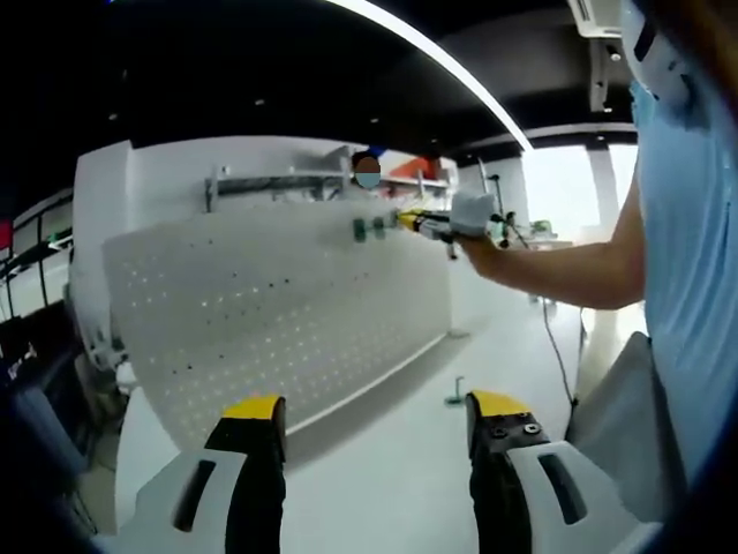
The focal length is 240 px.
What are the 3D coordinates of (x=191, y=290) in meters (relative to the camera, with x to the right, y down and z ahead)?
(-0.236, 0.011, 0.256)

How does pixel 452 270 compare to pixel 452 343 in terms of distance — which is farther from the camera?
pixel 452 270

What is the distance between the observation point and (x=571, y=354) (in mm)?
407

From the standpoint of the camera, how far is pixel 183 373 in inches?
9.58

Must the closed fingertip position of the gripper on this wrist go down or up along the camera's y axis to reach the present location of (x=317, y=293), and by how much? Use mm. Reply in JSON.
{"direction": "up", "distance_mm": 32}

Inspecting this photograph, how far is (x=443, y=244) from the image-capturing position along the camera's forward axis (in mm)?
630

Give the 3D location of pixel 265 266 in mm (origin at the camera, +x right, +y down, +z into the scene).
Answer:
(-154, -23, 327)

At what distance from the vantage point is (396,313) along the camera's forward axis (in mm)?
519

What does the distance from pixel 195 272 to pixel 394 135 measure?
4095mm

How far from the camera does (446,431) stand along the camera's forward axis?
0.323 m

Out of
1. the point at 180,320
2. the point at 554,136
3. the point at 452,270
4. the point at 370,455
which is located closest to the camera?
the point at 180,320

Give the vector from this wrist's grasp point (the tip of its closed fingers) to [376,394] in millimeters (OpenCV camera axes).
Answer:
(9, 173, 329)

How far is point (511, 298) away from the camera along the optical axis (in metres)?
0.854

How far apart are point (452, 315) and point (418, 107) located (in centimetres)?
333.5

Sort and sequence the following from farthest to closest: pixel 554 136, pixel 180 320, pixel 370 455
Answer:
pixel 554 136, pixel 370 455, pixel 180 320

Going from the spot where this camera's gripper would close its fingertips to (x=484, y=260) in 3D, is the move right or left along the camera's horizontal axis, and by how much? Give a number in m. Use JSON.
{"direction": "right", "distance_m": 0.195}

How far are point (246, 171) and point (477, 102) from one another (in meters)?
3.428

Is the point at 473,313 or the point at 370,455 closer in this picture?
the point at 370,455

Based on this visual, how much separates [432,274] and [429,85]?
3060 millimetres

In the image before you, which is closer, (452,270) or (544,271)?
(544,271)

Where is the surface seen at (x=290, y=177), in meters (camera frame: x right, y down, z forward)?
(-0.877, -1.103, 2.313)

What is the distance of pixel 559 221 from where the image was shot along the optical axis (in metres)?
3.902

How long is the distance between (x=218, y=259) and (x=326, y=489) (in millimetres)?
343

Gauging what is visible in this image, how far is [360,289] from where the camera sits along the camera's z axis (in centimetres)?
44.8

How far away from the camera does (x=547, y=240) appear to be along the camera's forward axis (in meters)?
2.691

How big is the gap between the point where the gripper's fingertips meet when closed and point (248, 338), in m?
0.259

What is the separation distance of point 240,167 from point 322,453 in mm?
2943
